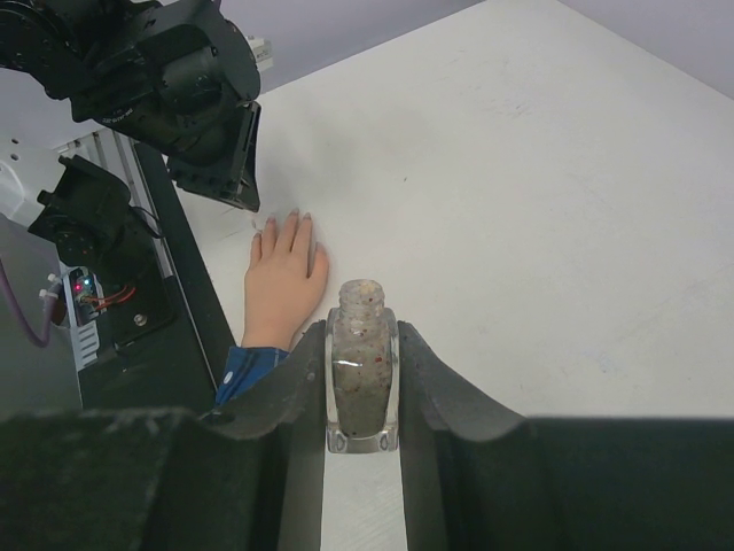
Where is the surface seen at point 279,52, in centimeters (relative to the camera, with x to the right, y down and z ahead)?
(-15.4, -39.5, 76.8)

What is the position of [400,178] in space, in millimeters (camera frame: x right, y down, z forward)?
(42, -134, 585)

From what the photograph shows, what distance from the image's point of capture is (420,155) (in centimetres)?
60.3

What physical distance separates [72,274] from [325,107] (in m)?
0.419

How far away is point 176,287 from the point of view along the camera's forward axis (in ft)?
1.735

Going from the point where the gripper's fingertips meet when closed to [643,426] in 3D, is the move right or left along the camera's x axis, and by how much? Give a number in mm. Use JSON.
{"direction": "right", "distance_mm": 22}

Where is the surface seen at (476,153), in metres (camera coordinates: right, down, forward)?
(0.144, -0.170, 0.593)

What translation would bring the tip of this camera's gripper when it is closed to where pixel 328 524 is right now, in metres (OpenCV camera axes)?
(-0.033, 0.189, 0.230)

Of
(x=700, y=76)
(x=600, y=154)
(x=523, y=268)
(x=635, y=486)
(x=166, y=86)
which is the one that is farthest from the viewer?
(x=700, y=76)

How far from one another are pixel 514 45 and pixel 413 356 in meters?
0.754

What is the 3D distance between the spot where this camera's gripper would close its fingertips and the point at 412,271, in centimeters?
36.2

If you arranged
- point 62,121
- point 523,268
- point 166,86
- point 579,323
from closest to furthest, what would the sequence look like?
point 166,86 < point 579,323 < point 523,268 < point 62,121

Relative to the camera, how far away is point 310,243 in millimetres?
542

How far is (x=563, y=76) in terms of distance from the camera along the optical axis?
0.655 metres

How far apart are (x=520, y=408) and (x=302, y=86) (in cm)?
58.4

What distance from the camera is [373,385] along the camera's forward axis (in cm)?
11.8

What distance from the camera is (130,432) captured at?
34 millimetres

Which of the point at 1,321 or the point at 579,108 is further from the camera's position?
the point at 579,108

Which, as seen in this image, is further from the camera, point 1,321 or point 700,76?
point 700,76

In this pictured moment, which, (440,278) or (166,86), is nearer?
(166,86)

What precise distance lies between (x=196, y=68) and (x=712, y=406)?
0.502m

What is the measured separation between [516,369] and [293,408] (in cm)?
39.1

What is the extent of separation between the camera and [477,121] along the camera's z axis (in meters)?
0.627

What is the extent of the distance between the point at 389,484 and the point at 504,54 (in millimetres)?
650

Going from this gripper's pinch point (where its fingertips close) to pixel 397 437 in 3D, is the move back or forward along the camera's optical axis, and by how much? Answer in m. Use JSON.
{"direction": "back", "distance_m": 0.025}

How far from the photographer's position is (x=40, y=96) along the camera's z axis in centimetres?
64.7

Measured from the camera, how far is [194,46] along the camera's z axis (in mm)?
289
